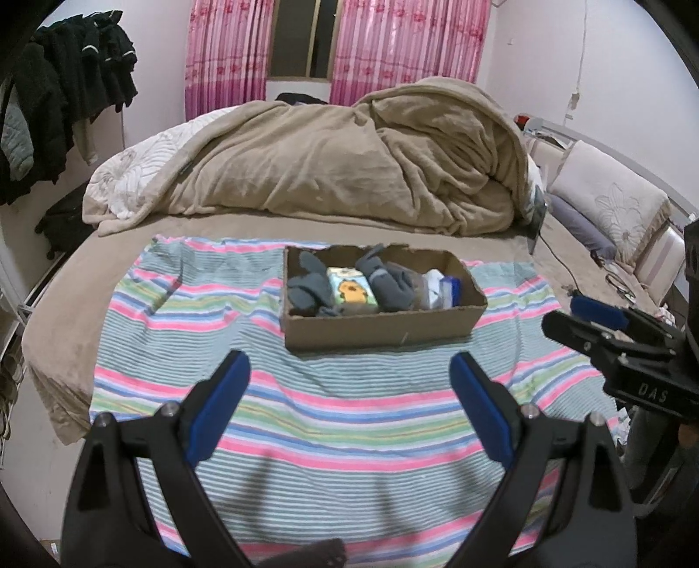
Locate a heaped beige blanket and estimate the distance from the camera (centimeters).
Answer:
[350,162], 54.8 centimeters

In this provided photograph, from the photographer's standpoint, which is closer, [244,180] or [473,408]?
[473,408]

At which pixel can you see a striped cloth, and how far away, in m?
(306, 420), 0.244 m

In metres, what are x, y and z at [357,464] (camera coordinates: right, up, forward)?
(0.010, -0.179, 0.221)

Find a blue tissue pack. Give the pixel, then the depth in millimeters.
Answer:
(450, 291), 331 millimeters

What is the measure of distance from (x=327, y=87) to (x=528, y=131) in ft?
6.566

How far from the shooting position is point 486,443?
74 millimetres

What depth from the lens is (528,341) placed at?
36.9 centimetres

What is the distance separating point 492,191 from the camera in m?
0.638

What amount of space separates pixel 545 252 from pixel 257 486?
937mm

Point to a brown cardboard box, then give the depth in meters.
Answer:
(385, 326), 0.293 meters

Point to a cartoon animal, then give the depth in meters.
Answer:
[352, 291], 0.295 meters

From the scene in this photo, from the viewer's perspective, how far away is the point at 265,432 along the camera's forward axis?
197mm

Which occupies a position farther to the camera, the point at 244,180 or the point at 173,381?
the point at 244,180

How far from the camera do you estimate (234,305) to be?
337 millimetres

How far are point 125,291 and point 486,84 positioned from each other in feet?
11.124

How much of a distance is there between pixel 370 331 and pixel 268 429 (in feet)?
0.497

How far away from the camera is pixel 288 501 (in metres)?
0.158

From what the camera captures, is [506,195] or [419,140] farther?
[506,195]

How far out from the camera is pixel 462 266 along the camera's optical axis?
37.3cm

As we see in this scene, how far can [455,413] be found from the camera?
0.928 feet

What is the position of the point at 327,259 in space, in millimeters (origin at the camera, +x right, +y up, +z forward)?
(-29, 32, 367)
